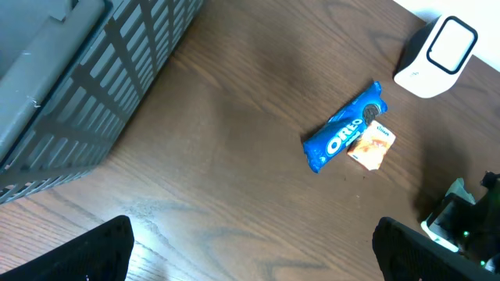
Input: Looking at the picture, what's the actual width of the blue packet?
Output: 0.054 metres.
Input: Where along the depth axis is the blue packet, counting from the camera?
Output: 0.412 metres.
